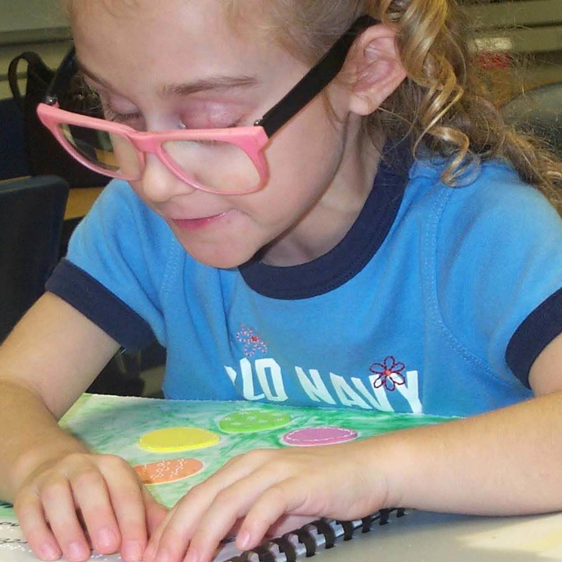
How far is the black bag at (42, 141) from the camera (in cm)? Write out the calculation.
Edge pixels: (21, 52), (90, 187)
Physical size ≈ 18.0 cm
Size in pixels = sqrt((90 - 21)^2 + (187 - 52)^2) = 152 px
Focal length ≈ 1900 px
Depth = focal length * physical size / size in pixels = 1900 * 18.0 / 152 = 225.0 cm
